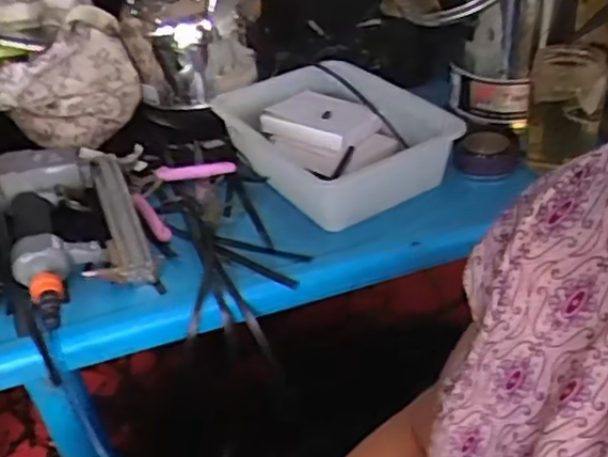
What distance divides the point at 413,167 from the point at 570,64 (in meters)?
0.208

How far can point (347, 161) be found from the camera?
31.21 inches

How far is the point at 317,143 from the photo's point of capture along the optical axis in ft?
2.727

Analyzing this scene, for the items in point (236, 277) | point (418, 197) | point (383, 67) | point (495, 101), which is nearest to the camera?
point (236, 277)

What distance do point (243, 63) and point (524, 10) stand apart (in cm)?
41.8

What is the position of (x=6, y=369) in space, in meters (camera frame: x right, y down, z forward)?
(-0.281, 0.134, 0.654)

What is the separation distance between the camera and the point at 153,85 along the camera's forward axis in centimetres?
94.1

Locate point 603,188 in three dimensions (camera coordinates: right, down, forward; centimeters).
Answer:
(10.7, -1.4, 25.1)

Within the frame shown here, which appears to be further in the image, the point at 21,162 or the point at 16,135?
the point at 16,135

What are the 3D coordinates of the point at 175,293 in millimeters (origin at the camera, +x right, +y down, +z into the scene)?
(-130, 65, 700)

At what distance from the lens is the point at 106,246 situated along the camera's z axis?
0.739 m

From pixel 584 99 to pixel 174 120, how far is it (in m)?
0.501

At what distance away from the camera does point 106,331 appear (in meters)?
0.673

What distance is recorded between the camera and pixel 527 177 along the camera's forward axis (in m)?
0.816

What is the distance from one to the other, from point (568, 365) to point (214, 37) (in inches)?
30.34

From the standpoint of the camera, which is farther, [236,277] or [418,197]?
[418,197]

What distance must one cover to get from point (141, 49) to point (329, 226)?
373mm

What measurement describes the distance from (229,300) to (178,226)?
14.8 cm

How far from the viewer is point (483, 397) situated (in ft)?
0.968

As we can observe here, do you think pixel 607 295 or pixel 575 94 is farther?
pixel 575 94

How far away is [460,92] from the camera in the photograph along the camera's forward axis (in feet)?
2.984

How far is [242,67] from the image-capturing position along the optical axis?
105.7 centimetres

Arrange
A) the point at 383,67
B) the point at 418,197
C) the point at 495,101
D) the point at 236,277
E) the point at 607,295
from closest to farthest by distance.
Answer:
the point at 607,295 < the point at 236,277 < the point at 418,197 < the point at 495,101 < the point at 383,67
